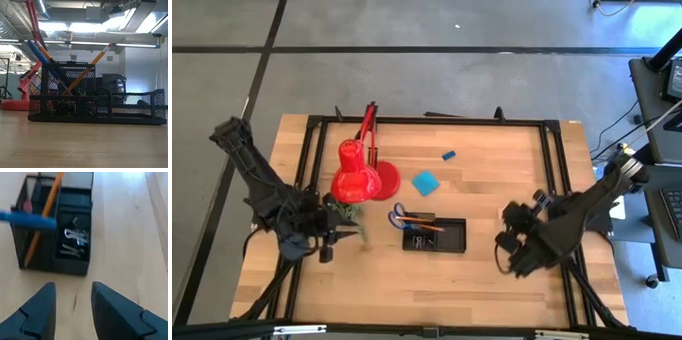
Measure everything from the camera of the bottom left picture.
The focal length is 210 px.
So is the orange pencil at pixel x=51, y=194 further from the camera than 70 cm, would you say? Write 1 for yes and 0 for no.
0
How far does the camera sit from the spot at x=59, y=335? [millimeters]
~277 mm
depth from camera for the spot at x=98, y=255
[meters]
~0.363 m
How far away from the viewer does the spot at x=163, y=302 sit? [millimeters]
~327 mm
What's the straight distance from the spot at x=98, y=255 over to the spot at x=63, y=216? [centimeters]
~8.9 cm
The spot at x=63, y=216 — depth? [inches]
~14.3 in
